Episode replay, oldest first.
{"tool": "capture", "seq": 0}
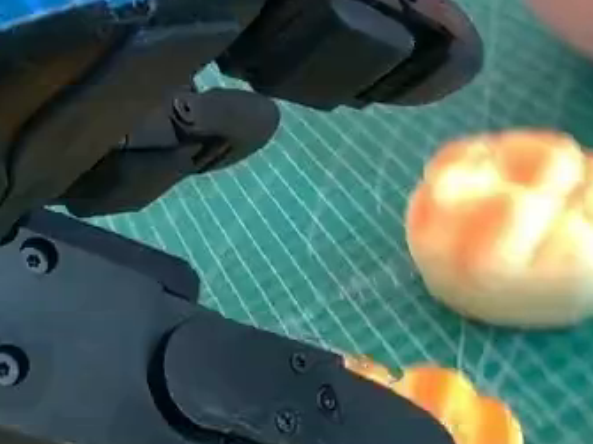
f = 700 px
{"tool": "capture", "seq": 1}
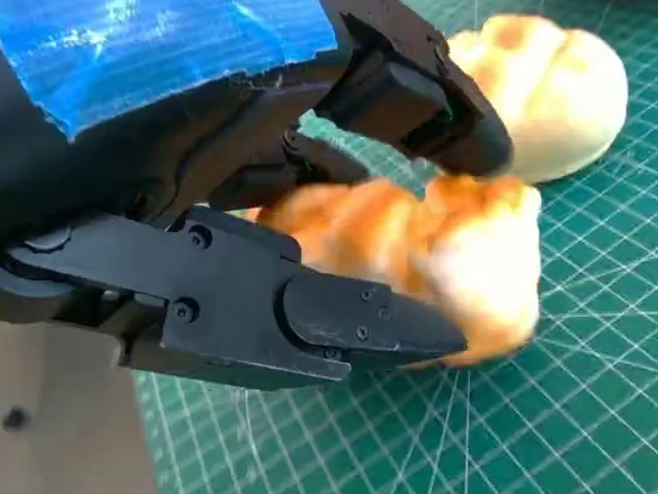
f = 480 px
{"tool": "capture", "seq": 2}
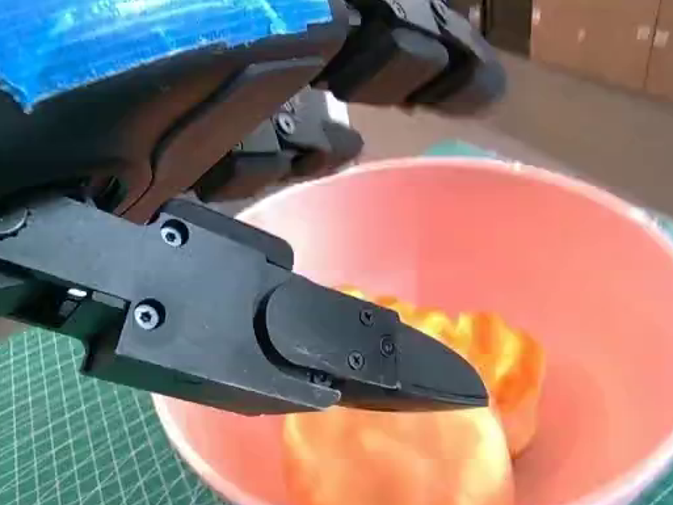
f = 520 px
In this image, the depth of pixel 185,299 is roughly 8 centimeters.
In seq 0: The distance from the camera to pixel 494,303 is 26 centimeters.
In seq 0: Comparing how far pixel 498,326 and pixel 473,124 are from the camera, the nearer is pixel 498,326.
